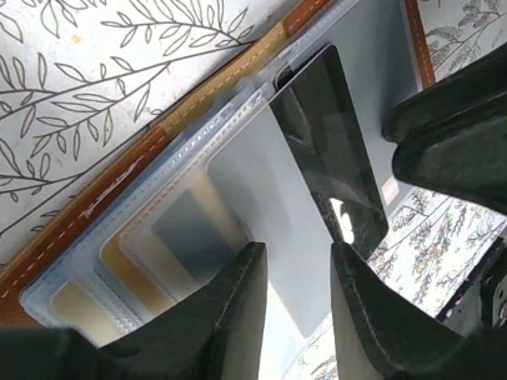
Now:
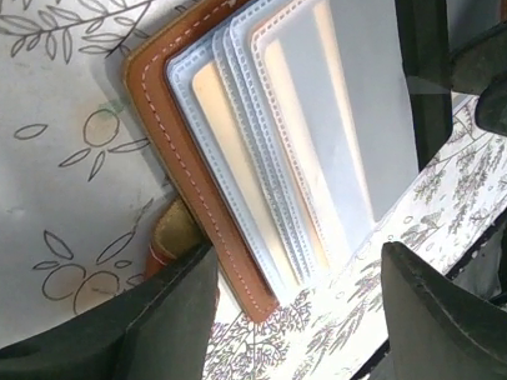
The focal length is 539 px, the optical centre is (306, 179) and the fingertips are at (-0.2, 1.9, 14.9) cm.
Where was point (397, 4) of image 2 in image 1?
[293, 149]
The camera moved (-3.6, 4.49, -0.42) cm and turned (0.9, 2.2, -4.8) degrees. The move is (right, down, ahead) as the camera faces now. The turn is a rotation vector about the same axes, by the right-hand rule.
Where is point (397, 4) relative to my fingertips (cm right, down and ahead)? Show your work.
Match in image 1: (293, 149)
Lens distortion: small
Corrected for the turn = (293, 149) rotated by (-0.9, -2.2, 4.8) degrees = (275, 156)
Shift in y = 156 - 4 = 152 px
Pixels from centre = 156 - 179 = -23 px
Depth = (focal length * move down - pixels from centre * move ahead) / shift = (539 * 4.49 - (-23) * (-0.42)) / 152 = (2420.11 - 9.66) / 152 = 2410.45 / 152 = 15.9 cm
Right of the camera = (x - centre x) * depth / focal length = (397 - 306) * 15.9 / 539 = 2.7 cm
Down from the camera = (y - centre y) * depth / focal length = (4 - 179) * 15.9 / 539 = -5.2 cm
From the fingertips = (right, down, depth) - fingertips = (2.7, -5.2, 15.9) - (-0.2, 1.9, 14.9) = (2.9, -7.1, 1.0) cm
If I closed now, would that point be between the fingertips? no
